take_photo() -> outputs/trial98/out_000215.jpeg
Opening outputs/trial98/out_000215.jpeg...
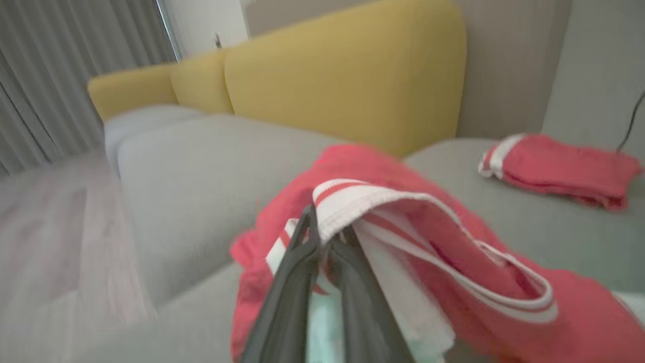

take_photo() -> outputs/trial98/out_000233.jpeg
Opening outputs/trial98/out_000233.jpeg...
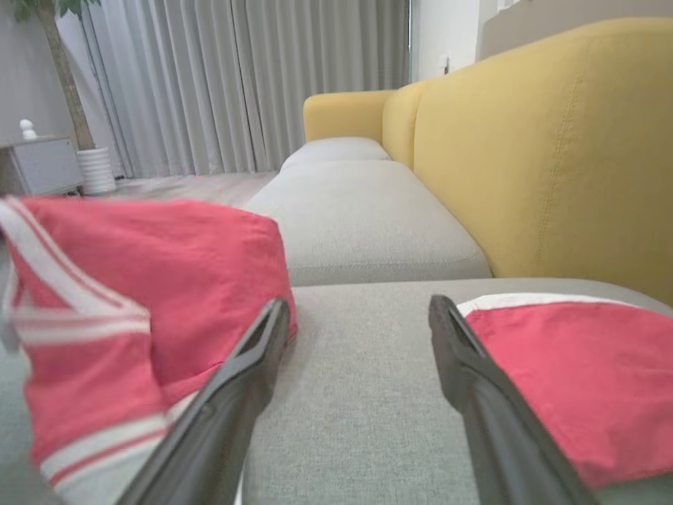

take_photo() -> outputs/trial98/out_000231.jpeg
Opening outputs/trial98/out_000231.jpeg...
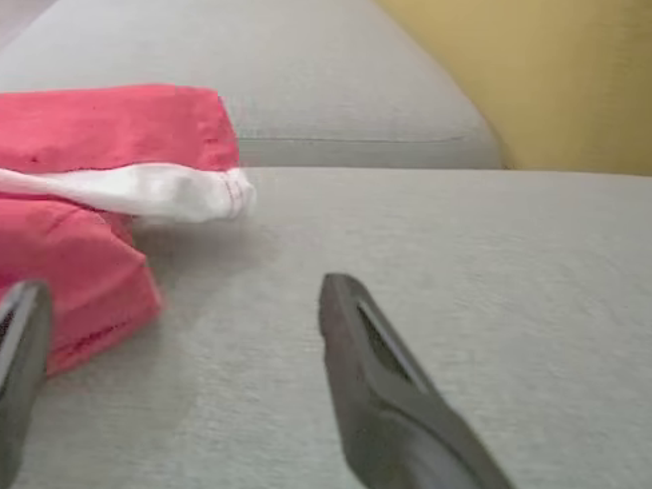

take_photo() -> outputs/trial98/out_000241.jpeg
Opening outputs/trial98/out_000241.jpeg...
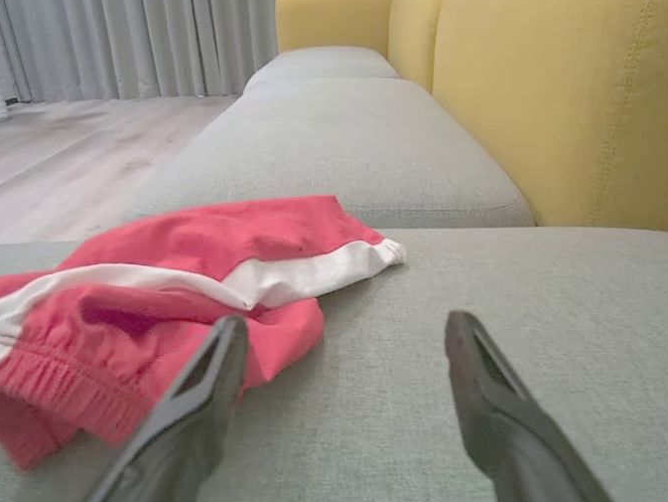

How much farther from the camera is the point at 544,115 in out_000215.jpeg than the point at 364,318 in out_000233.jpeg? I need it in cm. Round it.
35 cm
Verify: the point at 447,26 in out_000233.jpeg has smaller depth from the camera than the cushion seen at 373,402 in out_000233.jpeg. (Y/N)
N
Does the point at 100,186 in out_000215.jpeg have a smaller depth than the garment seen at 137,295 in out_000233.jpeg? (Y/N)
N
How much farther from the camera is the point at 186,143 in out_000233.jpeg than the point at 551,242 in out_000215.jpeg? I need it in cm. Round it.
332 cm
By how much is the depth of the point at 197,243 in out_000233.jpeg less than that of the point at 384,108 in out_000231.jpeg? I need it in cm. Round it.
37 cm
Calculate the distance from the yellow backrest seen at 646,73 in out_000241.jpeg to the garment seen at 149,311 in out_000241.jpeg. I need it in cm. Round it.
55 cm
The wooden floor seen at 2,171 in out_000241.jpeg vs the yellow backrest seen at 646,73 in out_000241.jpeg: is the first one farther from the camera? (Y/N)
Y
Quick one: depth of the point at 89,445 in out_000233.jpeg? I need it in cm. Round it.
16 cm
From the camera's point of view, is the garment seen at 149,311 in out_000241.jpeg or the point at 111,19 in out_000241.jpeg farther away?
the point at 111,19 in out_000241.jpeg
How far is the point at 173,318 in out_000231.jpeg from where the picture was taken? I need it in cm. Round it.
26 cm
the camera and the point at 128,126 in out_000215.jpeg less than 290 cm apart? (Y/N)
Y
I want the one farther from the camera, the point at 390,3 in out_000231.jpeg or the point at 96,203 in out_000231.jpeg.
the point at 390,3 in out_000231.jpeg
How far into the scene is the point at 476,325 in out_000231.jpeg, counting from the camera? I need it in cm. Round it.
29 cm
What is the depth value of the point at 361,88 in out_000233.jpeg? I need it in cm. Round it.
336 cm
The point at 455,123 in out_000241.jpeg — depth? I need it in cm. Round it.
96 cm
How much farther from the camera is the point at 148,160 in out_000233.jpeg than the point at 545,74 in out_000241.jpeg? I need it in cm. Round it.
294 cm
